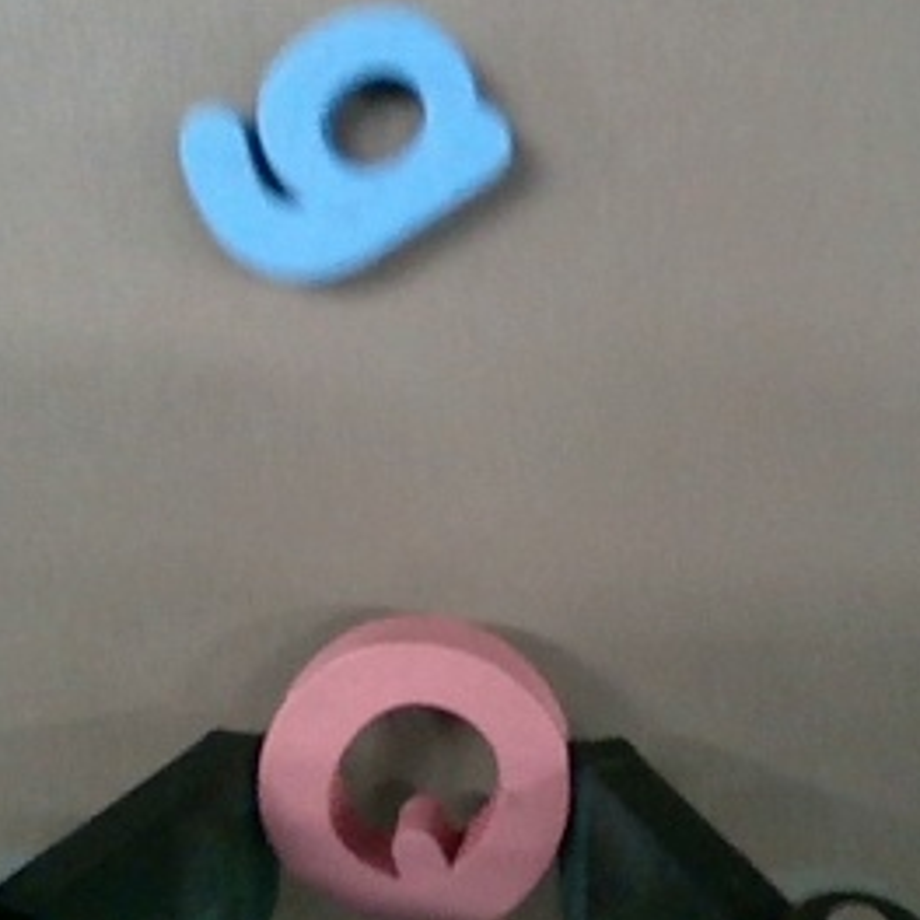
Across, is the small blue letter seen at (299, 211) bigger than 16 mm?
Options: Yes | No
Yes
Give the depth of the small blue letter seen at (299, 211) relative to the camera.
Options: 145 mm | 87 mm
145 mm
